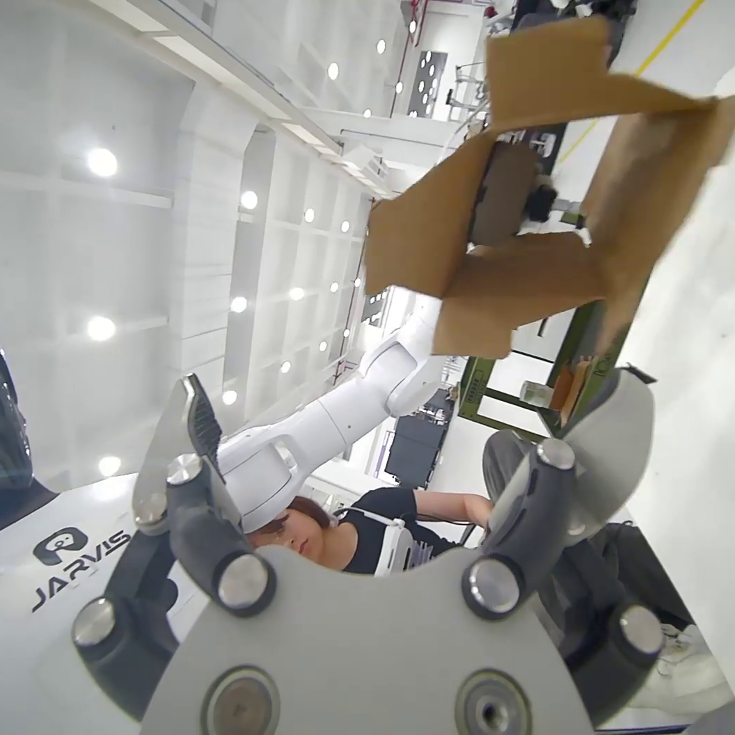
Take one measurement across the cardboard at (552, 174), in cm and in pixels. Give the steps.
Real size ≈ 11.4 cm
Edge pixels: (451, 354), (609, 74)
Apparent size = √((609 - 451)² + (354 - 74)²) = 322 px
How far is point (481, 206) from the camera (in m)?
0.189
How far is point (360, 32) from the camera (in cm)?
467.5
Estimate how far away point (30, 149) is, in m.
2.470
